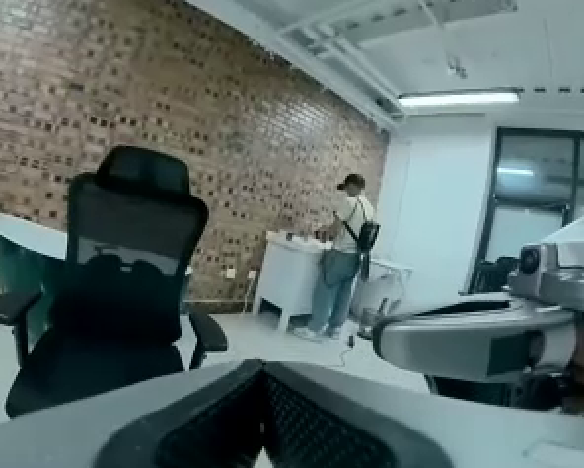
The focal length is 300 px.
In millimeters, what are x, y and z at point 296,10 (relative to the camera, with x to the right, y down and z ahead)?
(87, -1968, 2249)

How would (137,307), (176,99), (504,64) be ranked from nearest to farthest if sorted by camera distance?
(137,307) < (176,99) < (504,64)

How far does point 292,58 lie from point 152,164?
6.787ft

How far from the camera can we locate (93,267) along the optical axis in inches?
34.78

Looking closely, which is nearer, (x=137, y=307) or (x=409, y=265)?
(x=137, y=307)

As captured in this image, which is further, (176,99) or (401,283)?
(401,283)

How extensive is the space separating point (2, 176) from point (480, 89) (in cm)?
361.1

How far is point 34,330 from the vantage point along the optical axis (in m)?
1.086

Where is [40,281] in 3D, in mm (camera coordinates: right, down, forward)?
(-1073, 221, 1017)

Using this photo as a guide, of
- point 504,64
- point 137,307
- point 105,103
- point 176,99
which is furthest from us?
point 504,64

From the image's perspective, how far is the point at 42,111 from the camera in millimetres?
1330

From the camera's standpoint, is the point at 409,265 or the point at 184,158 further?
the point at 409,265

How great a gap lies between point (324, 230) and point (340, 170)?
67.7 centimetres

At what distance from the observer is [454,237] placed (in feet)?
10.520

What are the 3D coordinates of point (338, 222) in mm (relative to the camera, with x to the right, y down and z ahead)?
(383, -96, 2450)

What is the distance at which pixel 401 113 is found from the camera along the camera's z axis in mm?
3585

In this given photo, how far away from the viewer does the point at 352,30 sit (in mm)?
2326

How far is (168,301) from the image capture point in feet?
3.300

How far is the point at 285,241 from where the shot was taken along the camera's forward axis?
8.449 ft

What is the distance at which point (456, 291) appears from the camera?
123.57 inches

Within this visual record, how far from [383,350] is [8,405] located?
2.735ft

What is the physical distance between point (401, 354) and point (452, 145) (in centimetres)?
377.0

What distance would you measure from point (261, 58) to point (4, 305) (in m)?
2.468
